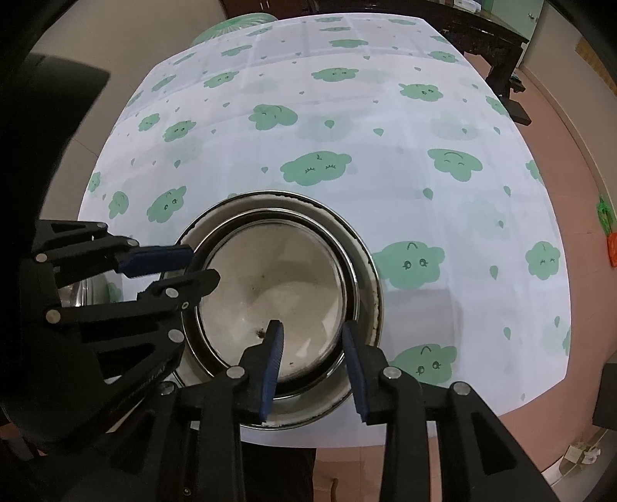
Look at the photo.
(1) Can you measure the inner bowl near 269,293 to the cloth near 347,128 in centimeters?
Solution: roughly 20.1 cm
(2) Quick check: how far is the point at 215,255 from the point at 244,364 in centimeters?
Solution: roughly 10.9 cm
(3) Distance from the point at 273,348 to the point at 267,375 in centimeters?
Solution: roughly 1.8 cm
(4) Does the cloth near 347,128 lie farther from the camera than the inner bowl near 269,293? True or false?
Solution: true
